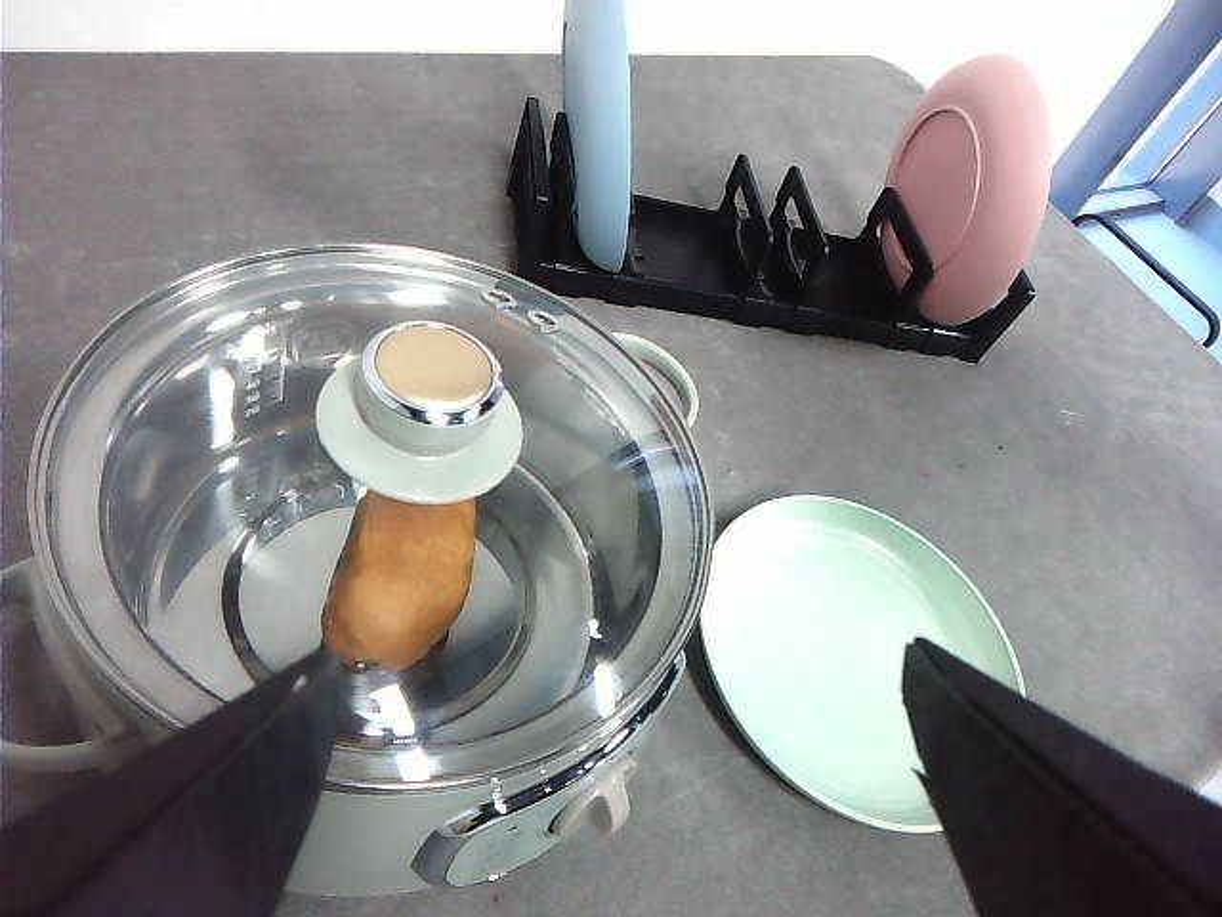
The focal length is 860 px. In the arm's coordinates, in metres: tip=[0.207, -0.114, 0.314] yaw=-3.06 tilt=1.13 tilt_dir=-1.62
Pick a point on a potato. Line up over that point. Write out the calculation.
Potato: at (403, 583)
Where the gripper would land: below the picture
Gap right in the picture ≈ -0.041 m
Gap up in the picture ≈ 0.137 m
Picture right, in the arm's axes = (cos(yaw), sin(yaw)) = (cos(-3.06), sin(-3.06)) = (-0.997, -0.082)
Picture up, in the arm's axes = (-sin(yaw), cos(yaw)) = (0.082, -0.997)
Move = gap right · picture right + gap up · picture up = -0.041 · (-0.997, -0.082) + 0.137 · (0.082, -0.997) = (0.052, -0.133) m
Target = tip + move = (0.207, -0.114) + (0.052, -0.133) = (0.259, -0.247) m
Length of the move = √(0.052² + (-0.133)²) = 0.143 m
Lined up before the move (within 0.02 m)? 0.143 ≥ 0.02, so no
